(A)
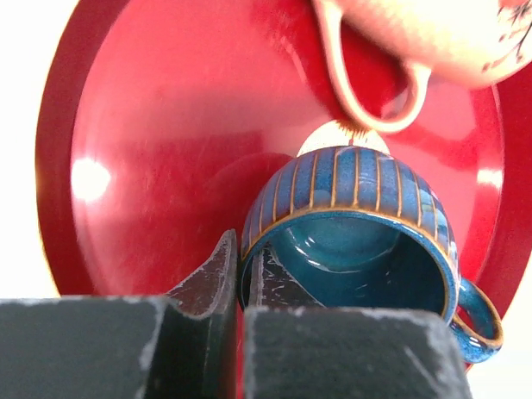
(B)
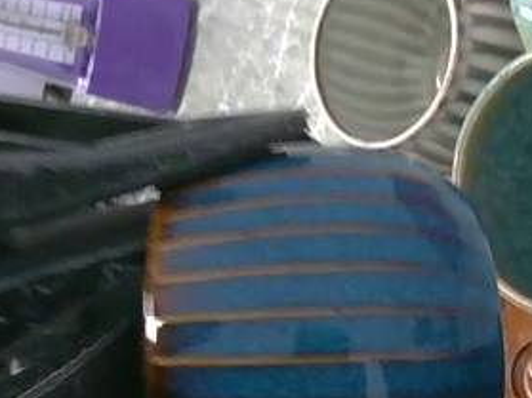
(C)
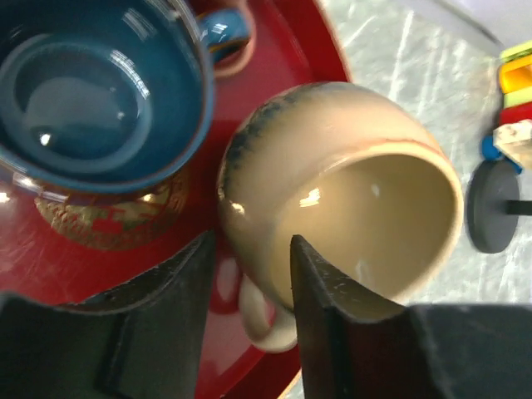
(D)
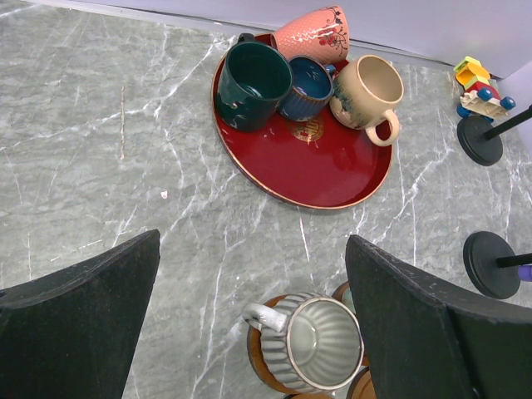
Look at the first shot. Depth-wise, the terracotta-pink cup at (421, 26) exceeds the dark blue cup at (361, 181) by 0.039 m.
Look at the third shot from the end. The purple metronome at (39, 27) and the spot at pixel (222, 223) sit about 0.466 m from each other.
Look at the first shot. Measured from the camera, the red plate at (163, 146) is 0.156 m away.
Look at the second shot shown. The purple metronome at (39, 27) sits 0.553 m from the camera.
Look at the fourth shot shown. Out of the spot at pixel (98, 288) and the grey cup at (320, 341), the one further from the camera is the grey cup at (320, 341).
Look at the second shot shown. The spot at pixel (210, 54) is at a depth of 0.578 m.
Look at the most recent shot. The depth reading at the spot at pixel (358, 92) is 0.456 m.
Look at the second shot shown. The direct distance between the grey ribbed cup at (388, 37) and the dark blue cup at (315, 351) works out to 0.270 m.
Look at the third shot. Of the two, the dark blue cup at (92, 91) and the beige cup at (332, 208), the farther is the beige cup.
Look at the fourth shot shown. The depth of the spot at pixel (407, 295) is 0.083 m.
